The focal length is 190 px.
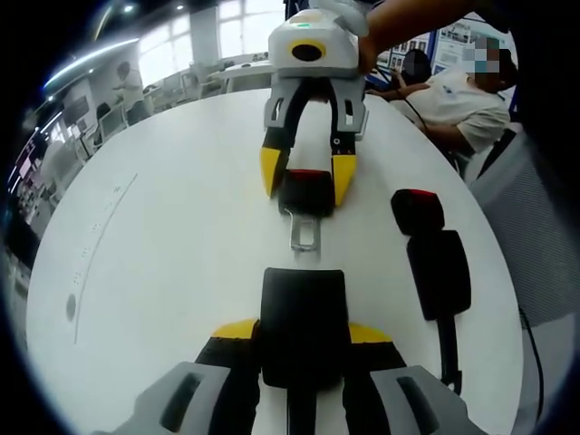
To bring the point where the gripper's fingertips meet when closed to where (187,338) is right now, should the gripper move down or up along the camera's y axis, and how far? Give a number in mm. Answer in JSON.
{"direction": "down", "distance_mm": 21}

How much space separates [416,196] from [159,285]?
0.254m

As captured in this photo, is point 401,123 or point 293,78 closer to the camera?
point 293,78

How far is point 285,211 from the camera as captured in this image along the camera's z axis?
17.5cm

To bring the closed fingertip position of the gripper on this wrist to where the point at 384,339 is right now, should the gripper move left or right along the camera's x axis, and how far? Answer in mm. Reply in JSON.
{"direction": "right", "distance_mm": 41}

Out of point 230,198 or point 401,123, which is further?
point 401,123

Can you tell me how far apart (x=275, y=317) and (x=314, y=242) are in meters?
0.078

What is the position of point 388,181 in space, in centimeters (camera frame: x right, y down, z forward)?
(11.1, -6.3, 21.3)

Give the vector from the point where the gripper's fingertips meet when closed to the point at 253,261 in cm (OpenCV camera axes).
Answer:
(-4.0, -3.5, 3.5)

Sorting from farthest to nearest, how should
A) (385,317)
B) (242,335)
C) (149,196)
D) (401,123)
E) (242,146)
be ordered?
(401,123) → (242,146) → (149,196) → (385,317) → (242,335)

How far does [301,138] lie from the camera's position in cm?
26.7

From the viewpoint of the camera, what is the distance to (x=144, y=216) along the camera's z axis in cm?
17.9

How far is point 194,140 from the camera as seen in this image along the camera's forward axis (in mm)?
282

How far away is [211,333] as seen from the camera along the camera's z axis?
115mm

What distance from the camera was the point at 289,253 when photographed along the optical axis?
6.12 inches

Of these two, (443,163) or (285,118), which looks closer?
(285,118)

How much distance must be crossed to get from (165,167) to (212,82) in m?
2.251

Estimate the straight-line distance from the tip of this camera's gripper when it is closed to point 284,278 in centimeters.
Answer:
3.4

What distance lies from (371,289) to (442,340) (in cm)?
8.0

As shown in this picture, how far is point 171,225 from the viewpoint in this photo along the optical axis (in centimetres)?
17.1

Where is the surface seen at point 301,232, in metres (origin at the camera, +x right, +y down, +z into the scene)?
(0.003, 0.000, 0.167)

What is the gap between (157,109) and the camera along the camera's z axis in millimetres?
2266

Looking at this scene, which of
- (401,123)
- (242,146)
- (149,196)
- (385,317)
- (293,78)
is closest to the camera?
(385,317)

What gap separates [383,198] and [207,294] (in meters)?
0.196

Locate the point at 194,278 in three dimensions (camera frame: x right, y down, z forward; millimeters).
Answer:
(-86, 38, 139)

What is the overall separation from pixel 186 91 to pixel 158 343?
12.674 ft

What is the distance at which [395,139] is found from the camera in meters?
0.288
